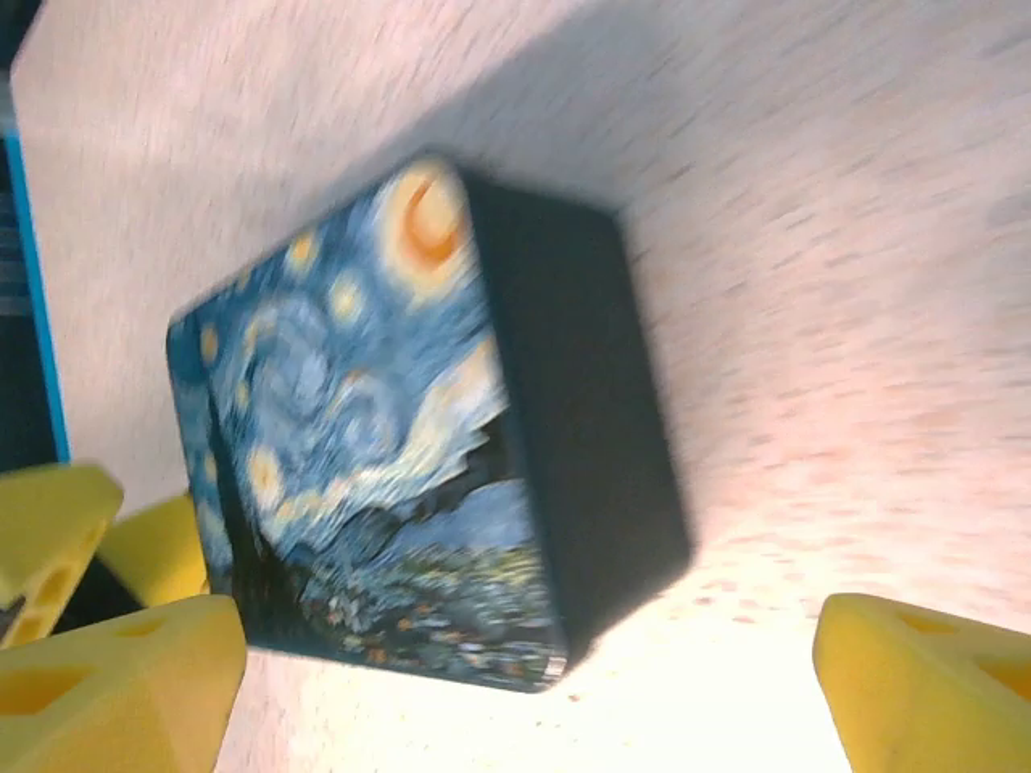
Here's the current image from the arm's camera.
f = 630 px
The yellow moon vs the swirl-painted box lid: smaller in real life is the yellow moon.
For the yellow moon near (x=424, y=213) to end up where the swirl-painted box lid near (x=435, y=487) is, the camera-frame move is 2 mm to the right, 66 mm down and 7 mm forward.
